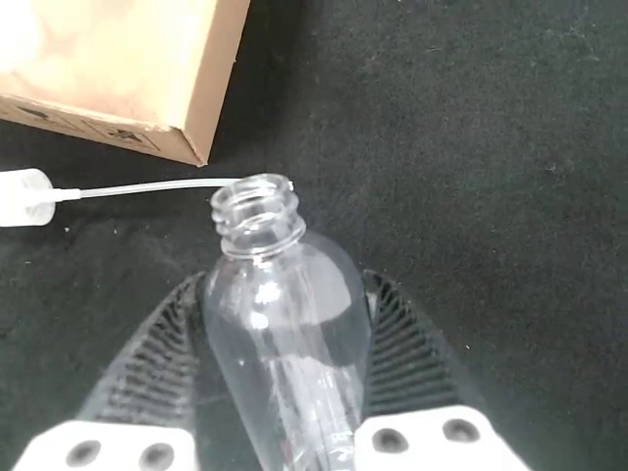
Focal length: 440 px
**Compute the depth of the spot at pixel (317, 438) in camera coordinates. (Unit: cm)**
~11.1cm

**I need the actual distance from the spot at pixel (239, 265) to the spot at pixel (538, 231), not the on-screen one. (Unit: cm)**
~14.6cm

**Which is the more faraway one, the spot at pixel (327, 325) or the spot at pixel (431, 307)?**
The spot at pixel (431, 307)

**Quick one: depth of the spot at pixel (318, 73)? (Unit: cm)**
~20.2cm

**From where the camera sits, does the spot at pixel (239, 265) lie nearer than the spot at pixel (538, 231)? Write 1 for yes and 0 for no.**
1

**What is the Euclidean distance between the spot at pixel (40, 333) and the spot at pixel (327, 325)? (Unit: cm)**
~14.8cm

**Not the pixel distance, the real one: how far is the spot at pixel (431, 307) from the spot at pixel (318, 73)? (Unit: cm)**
~11.6cm

